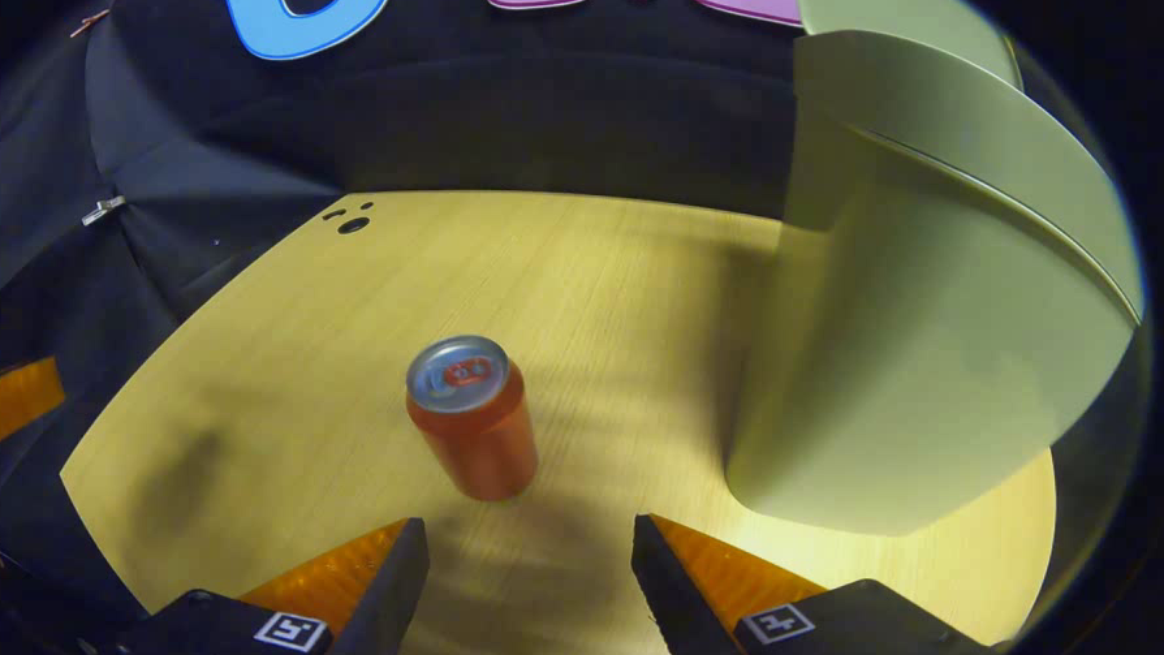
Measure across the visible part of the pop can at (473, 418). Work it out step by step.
Physical size ≈ 5.5 cm
Endpoints: (419, 429), (528, 409)
Apparent size = √((528 - 419)² + (429 - 409)²) = 111 px
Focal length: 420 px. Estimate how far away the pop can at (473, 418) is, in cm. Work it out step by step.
Depth = focal length × physical size / apparent size = 420 × 5.5 / 111 = 20.8 cm
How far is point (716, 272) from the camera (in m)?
0.412
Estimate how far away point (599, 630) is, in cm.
19.2
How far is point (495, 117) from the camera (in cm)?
47.7
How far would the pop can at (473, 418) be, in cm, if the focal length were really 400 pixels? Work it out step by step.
Depth = focal length × physical size / apparent size = 400 × 5.5 / 111 = 19.8 cm
